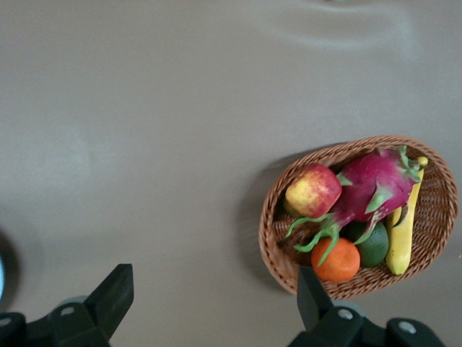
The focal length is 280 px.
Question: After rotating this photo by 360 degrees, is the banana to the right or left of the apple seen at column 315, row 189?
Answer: right

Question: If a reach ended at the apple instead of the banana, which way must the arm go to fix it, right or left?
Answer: right

